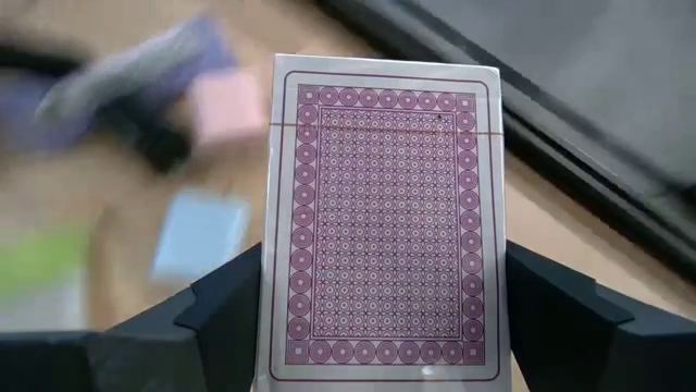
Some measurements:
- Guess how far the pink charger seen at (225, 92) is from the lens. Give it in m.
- 0.206 meters or so.
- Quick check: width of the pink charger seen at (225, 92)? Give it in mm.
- It's about 38 millimeters across.
